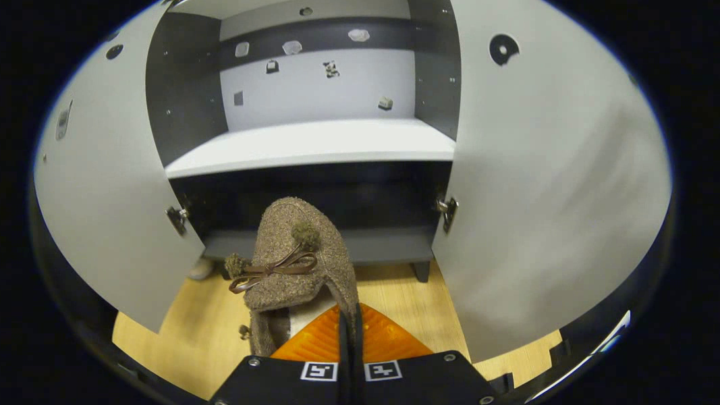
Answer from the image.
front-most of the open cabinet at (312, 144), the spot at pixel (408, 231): The open cabinet at (312, 144)
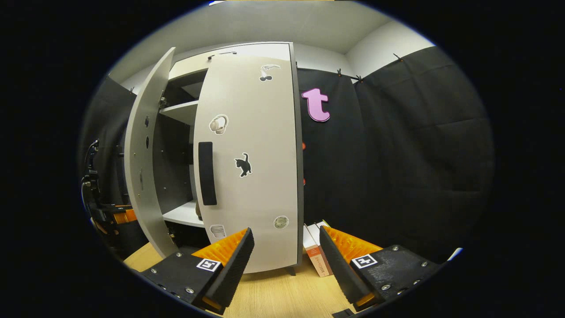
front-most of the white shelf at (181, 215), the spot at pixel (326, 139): The white shelf at (181, 215)
